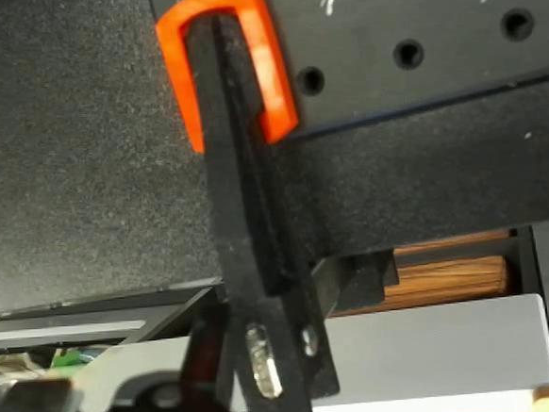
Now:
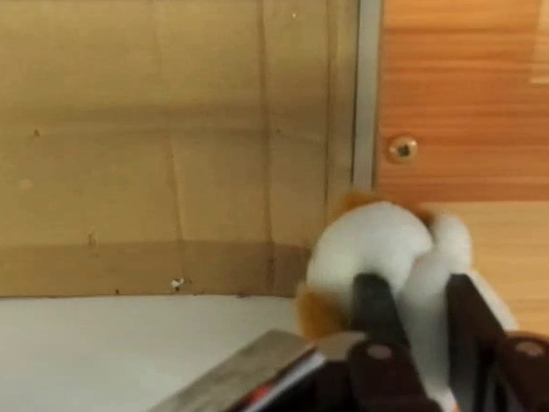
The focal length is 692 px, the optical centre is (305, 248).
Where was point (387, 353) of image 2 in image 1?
on the gripper
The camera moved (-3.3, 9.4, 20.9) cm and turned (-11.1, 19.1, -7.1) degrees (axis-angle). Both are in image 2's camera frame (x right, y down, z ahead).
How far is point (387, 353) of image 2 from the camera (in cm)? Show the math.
Match in image 1: it moves with the camera, so can't triangulate
Estimated depth ~ 12.6 cm
